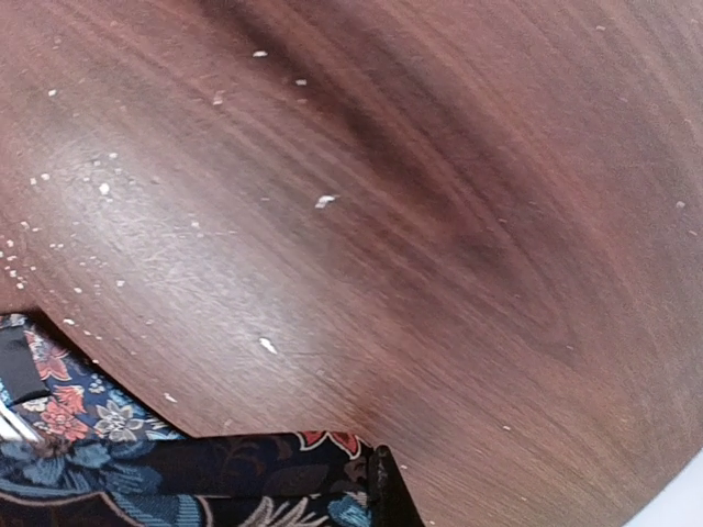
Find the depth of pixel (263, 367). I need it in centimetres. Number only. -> 16.3
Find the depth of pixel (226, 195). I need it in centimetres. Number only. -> 14.4
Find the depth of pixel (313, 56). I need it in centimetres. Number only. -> 13.3
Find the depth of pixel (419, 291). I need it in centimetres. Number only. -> 15.8
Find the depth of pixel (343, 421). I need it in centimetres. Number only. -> 17.2
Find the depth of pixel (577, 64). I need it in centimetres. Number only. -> 13.6
